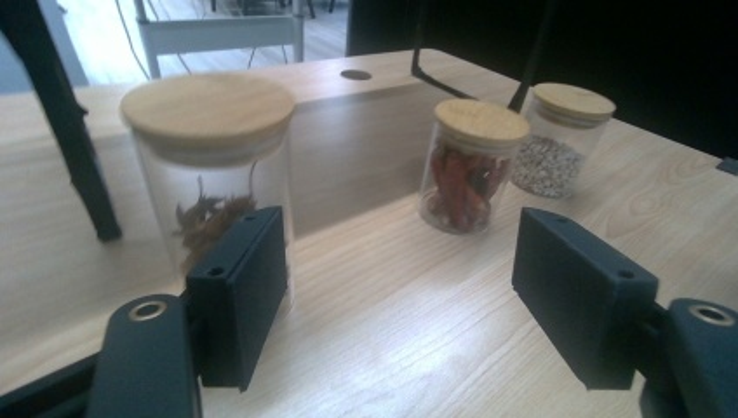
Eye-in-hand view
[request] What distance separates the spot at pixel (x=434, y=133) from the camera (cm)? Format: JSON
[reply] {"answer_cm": 27.5}
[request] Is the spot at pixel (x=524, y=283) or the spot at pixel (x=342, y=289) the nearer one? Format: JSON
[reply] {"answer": "spot at pixel (x=524, y=283)"}
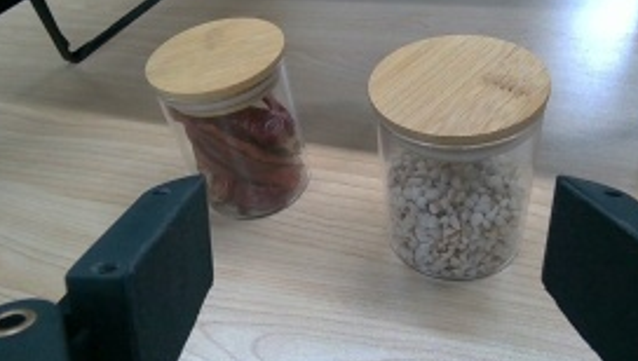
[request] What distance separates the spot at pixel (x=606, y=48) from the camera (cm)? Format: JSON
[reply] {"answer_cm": 33.8}
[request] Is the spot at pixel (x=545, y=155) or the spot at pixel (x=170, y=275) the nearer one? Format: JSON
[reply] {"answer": "spot at pixel (x=170, y=275)"}
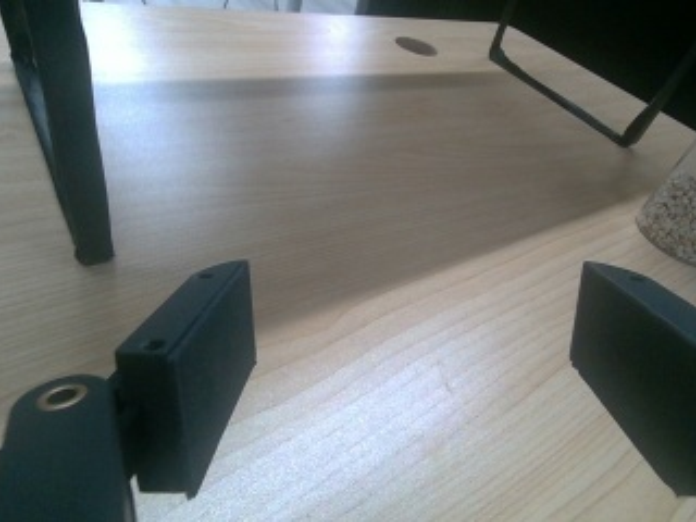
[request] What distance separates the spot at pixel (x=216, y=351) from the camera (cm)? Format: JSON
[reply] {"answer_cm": 8.1}
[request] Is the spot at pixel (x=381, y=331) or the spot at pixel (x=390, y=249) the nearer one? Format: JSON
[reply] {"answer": "spot at pixel (x=381, y=331)"}
